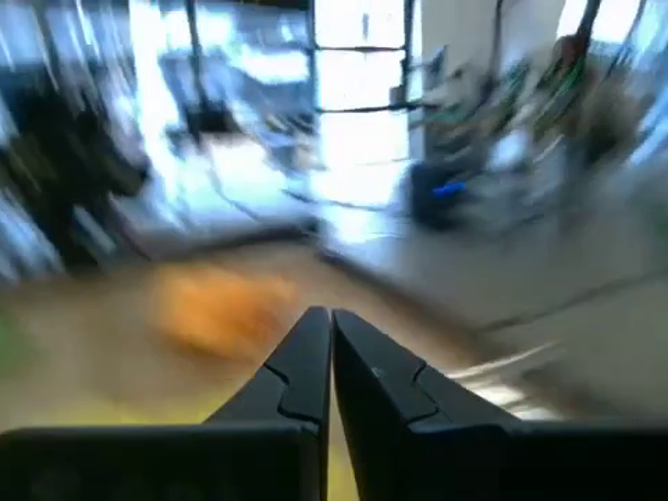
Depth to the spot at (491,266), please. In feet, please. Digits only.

10.3

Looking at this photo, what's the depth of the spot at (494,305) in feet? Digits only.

8.4

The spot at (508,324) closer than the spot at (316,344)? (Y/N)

N

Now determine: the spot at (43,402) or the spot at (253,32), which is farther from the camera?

spot at (253,32)

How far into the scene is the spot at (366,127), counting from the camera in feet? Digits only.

14.0

